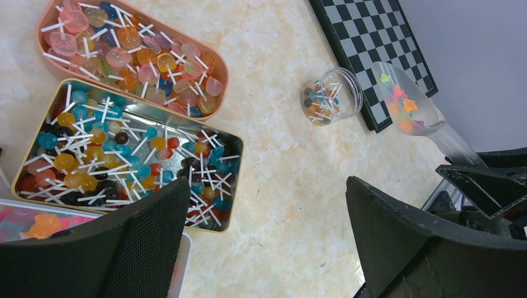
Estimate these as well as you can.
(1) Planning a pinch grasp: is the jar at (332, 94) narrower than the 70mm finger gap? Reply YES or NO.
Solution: NO
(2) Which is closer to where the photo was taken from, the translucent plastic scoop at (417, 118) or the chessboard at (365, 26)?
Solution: the translucent plastic scoop
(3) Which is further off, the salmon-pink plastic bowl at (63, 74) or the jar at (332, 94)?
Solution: the jar
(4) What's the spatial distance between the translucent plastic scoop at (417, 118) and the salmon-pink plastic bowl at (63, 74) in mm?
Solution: about 406mm
